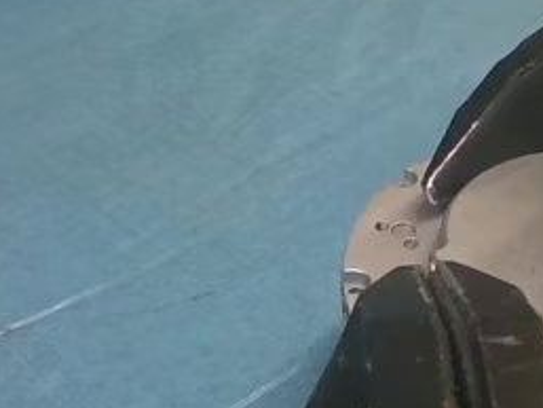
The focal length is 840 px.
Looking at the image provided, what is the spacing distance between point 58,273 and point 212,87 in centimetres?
10.7

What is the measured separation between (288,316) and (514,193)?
0.07m

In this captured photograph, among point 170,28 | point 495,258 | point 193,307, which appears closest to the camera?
point 495,258

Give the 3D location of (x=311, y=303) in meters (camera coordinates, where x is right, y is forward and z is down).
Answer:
(0.011, 0.218, 0.026)

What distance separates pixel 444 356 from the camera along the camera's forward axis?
0.07 meters

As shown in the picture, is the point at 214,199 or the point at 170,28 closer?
the point at 214,199

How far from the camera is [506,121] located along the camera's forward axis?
0.17 meters

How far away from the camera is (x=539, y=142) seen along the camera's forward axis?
18.0 cm

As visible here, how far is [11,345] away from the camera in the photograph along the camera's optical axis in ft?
0.71

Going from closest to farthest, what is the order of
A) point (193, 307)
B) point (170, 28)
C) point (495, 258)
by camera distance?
point (495, 258) < point (193, 307) < point (170, 28)

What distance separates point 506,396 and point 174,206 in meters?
0.20

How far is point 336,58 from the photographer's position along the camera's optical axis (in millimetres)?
326

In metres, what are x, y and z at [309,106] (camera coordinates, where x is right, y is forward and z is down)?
(0.015, 0.299, -0.035)

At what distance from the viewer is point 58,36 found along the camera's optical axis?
358mm

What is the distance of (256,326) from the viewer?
0.21m

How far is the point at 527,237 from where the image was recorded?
0.511 ft

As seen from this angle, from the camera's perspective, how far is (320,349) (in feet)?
0.67

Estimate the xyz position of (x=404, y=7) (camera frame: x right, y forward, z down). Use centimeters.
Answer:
(5.9, 35.7, -8.5)

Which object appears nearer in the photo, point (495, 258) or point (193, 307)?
point (495, 258)

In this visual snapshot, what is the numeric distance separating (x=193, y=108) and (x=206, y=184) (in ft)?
0.16

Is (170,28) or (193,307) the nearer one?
(193,307)

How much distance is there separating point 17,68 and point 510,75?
22.5cm

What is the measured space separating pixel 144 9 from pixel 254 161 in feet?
0.43
